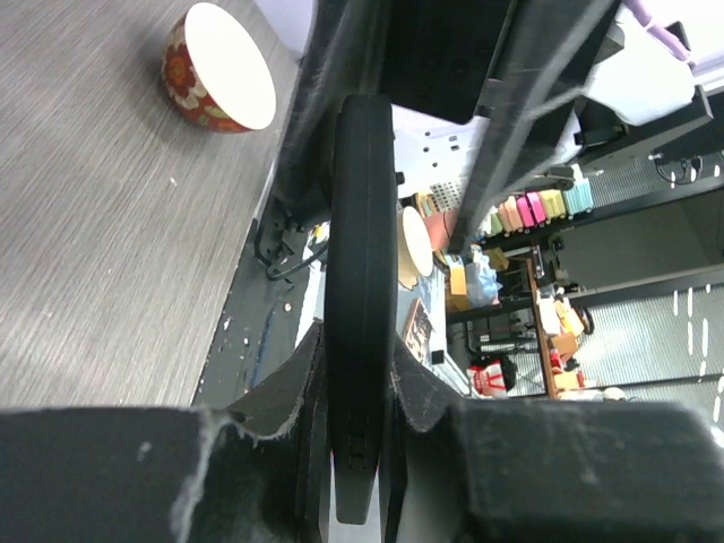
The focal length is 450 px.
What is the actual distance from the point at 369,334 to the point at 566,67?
0.375ft

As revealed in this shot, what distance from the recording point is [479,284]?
3.549m

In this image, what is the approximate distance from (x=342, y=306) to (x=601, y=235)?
5403 mm

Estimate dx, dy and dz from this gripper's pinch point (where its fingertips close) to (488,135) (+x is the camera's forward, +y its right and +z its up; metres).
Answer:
(-0.047, 0.032, 0.050)

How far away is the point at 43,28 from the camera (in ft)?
1.056

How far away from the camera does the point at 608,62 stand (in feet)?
0.983

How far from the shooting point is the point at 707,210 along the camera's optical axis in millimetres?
4553

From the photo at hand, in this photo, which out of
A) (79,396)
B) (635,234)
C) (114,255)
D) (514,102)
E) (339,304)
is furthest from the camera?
(635,234)

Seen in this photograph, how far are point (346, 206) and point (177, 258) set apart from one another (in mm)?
343

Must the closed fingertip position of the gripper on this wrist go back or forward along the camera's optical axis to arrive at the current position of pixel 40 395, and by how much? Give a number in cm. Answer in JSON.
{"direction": "forward", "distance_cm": 11.5}

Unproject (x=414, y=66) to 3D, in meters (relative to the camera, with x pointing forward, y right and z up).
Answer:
(0.160, 0.019, 0.075)

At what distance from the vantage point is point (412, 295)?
0.854m

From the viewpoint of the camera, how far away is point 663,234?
4579 millimetres

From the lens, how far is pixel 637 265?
14.730 ft

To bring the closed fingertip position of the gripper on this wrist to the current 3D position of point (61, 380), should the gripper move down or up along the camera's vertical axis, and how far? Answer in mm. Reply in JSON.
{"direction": "down", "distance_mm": 49}

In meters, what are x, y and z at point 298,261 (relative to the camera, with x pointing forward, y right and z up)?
(0.530, -0.077, 0.014)

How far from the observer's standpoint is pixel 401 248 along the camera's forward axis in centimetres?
68.2

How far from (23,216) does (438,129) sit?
36.1cm

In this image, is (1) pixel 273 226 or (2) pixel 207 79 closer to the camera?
(2) pixel 207 79

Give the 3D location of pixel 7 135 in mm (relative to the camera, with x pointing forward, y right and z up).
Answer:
(283, -229, 89)

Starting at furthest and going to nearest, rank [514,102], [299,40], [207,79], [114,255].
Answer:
1. [299,40]
2. [207,79]
3. [114,255]
4. [514,102]

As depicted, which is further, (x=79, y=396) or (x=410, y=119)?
(x=410, y=119)

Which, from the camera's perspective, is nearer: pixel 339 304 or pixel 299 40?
pixel 339 304

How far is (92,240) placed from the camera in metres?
0.317

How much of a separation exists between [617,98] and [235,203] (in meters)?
0.364

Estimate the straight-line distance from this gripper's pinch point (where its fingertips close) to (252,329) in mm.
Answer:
315

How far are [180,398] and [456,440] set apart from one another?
36.0cm
